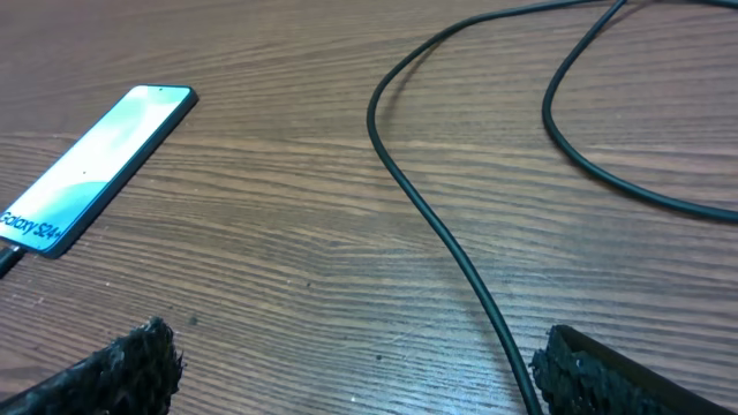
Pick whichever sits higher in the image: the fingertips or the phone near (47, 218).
the phone near (47, 218)

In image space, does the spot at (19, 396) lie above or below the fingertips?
below

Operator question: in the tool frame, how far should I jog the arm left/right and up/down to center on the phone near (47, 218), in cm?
20.9 cm to the left / 3.7 cm down

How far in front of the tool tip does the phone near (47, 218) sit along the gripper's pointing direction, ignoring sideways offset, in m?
approximately 0.144 m

